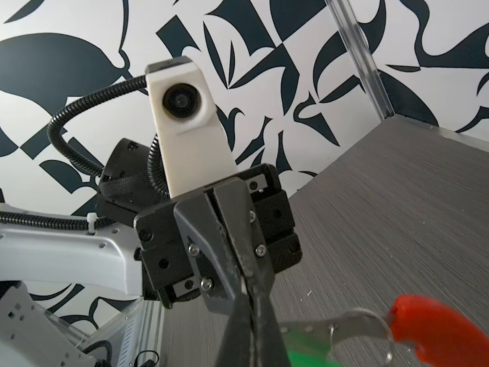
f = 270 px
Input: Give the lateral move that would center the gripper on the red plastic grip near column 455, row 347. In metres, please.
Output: right: 0.073
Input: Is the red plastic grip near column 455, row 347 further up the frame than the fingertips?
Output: no
